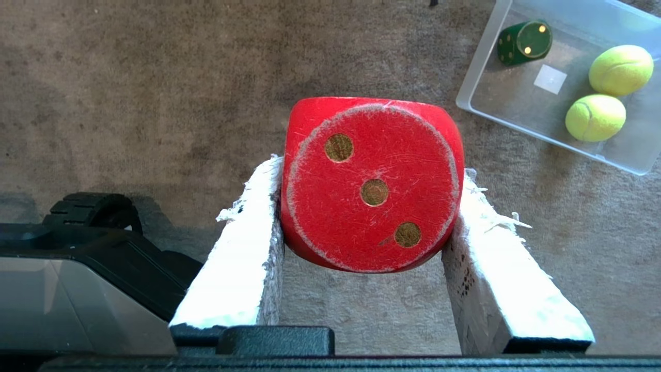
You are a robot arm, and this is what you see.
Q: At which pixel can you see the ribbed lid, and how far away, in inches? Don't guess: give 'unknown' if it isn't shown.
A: unknown
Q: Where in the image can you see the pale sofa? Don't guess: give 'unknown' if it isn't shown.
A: unknown
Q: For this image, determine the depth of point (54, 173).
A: Point (54, 173) sits about 20.3 inches away.
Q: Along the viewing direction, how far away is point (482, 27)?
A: About 18.4 inches.
